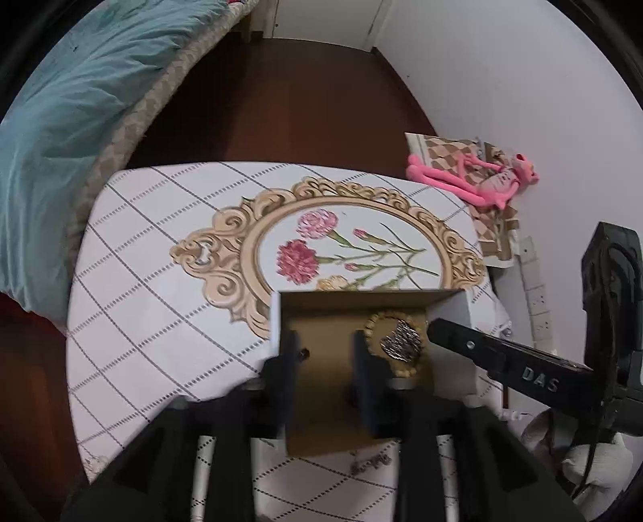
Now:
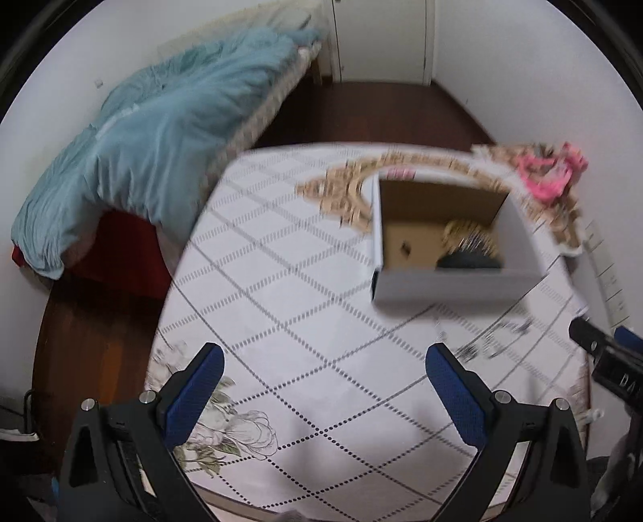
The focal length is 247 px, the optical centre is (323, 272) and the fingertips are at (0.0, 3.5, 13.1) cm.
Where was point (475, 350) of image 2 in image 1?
[386, 458]
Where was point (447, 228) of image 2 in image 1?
[370, 324]
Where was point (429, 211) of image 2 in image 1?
[348, 305]
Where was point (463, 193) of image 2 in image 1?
[396, 294]
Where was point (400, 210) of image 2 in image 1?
[310, 306]
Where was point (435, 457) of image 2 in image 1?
out of view
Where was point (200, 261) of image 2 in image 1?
[83, 360]
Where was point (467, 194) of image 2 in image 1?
[400, 294]
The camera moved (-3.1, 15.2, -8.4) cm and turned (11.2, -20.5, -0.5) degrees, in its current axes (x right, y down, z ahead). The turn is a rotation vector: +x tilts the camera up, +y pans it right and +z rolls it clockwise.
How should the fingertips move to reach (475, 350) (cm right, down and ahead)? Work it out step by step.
In image 1: (386, 458)
Lens distortion: too large to triangulate
Depth by eye ≈ 21.2 cm
Right of the camera ≈ 15.8 cm
Down from the camera ≈ 8.1 cm
From the fingertips = (right, down, depth) − fingertips = (15.8, 8.1, 21.2) − (0.0, 3.5, 13.1) = (15.8, 4.6, 8.1) cm
Between the fingers? no
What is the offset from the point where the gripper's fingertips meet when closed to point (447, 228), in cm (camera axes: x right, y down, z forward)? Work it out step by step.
In image 1: (370, 324)
Lens distortion: noticeable, but triangulation still works here
Corrected for the turn = (370, 324) rotated by (-11.2, 20.5, 0.5) degrees = (480, 392)
Parallax in y = 392 − 228 = 164 px
Pixels from centre = 392 − 272 = 120 px
Depth = (focal length × move down − pixels from centre × move ahead) ÷ parallax = (247 × 15.2 − 120 × (-8.4)) ÷ 164 = (3754.4 − (-1008)) ÷ 164 = 4762.4 ÷ 164 = 29.0 cm
Right of the camera ≈ 16.2 cm
Down from the camera ≈ -5.8 cm
From the fingertips = (right, down, depth) − fingertips = (16.2, -5.8, 29.0) − (0.0, 3.5, 13.1) = (16.2, -9.3, 15.9) cm
Between the fingers? no
